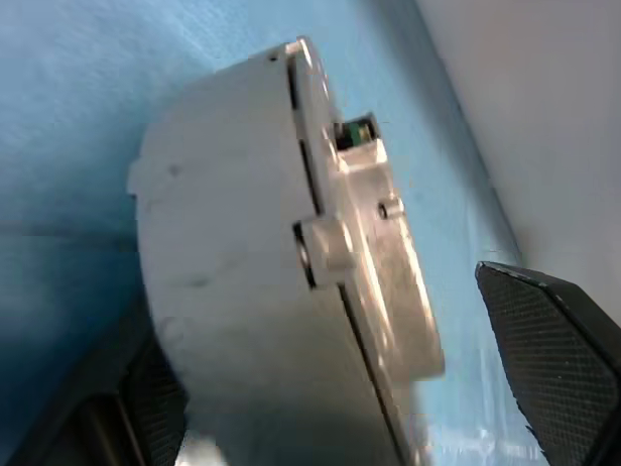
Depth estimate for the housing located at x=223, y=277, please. It's about 6.0cm away.
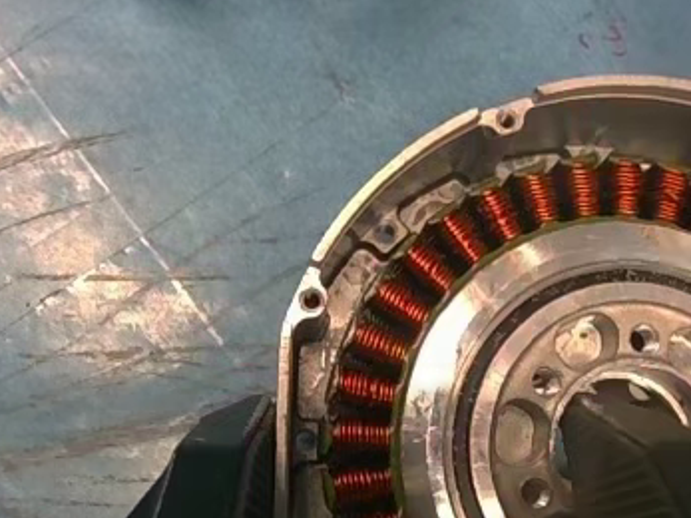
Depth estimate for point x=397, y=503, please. It's about 10.3cm away.
